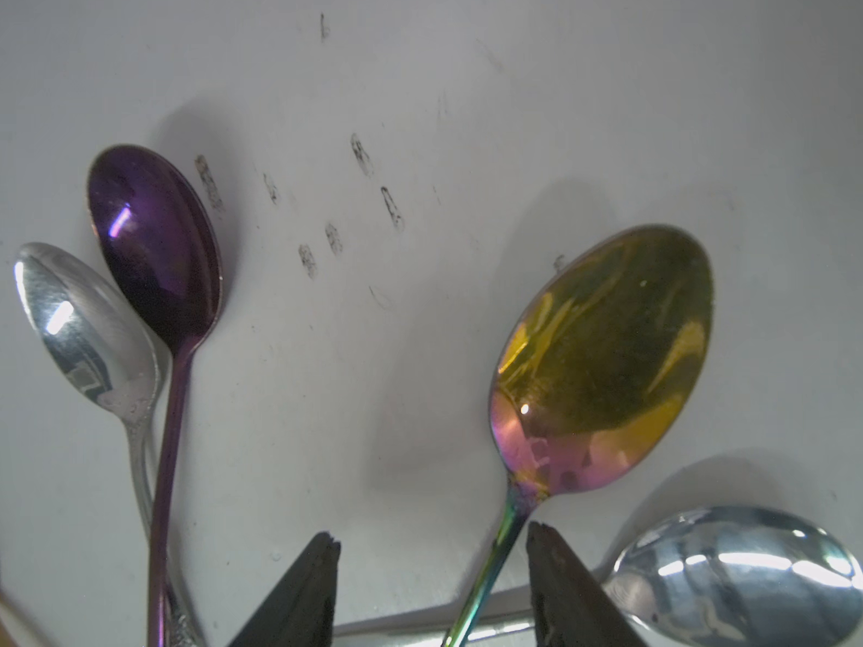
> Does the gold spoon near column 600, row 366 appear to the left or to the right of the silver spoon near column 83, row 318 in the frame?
Right
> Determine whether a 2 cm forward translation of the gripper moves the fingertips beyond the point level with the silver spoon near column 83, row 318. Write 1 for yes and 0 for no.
0
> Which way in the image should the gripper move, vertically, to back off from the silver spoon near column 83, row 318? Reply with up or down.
Down
